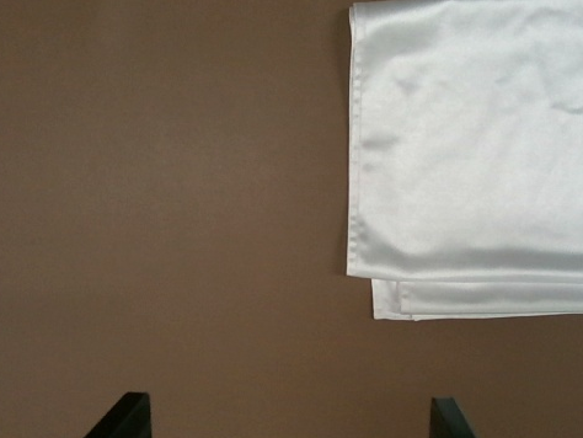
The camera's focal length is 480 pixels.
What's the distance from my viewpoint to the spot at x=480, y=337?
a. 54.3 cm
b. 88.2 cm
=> a
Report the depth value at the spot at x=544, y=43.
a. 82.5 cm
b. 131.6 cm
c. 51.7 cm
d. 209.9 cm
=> c
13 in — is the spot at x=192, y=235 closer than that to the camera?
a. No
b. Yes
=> a
